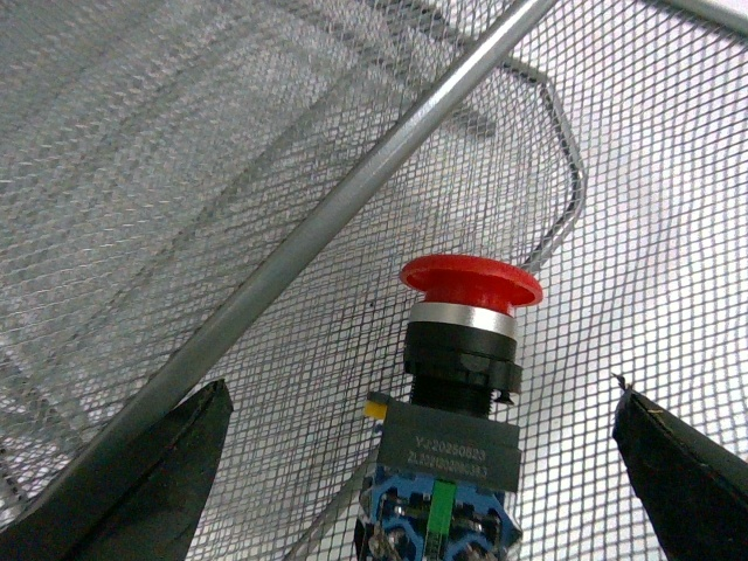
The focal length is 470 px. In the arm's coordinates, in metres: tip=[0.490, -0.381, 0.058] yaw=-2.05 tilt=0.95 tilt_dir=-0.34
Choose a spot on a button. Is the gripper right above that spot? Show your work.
Button: pixel (471, 282)
Spot straight below the gripper: (416, 391)
Error right in the image ≈ 0.014 m
Error up in the image ≈ 0.024 m
Image right, in the arm's axes = (cos(yaw), sin(yaw)) = (cos(-2.05), sin(-2.05)) = (-0.461, -0.887)
Image up, in the arm's axes = (-sin(yaw), cos(yaw)) = (0.887, -0.461)
Move = error right × image right + error up × image up = 0.014 × (-0.461, -0.887) + 0.024 × (0.887, -0.461) = (0.015, -0.023) m
Goal = tip + move = (0.490, -0.381) + (0.015, -0.023) = (0.505, -0.404) m
Length of the move = √(0.015² + (-0.023)²) = 0.027 m
Lined up (within 0.02 m)? 0.027 ≥ 0.02, so no
